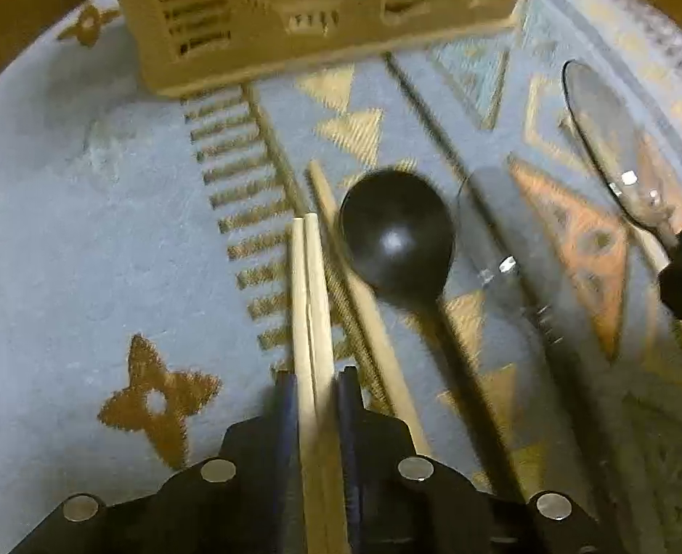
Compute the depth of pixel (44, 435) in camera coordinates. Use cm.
Close to 12.3 cm.
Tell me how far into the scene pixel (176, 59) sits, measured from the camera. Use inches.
6.0 in.
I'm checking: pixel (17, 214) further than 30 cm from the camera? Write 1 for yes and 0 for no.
0
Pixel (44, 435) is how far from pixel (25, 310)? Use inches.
1.9 in or so.
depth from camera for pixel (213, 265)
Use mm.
About 146 mm from the camera.
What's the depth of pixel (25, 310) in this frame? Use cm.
It's 13.7 cm away.
